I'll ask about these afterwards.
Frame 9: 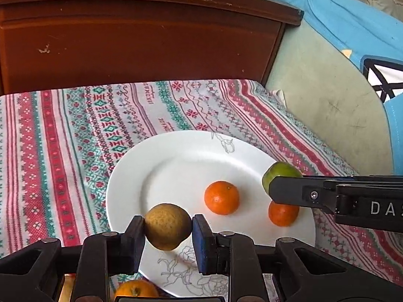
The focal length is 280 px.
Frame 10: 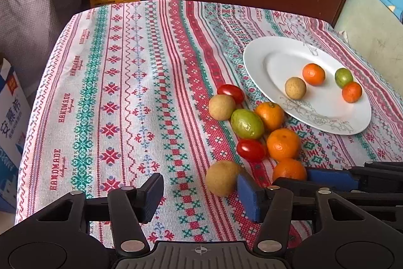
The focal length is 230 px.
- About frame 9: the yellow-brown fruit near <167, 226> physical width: 2.6 centimeters
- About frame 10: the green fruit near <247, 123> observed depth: 20.9 centimeters
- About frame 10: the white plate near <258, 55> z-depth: 31.1 centimeters
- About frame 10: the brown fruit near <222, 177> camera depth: 16.8 centimeters
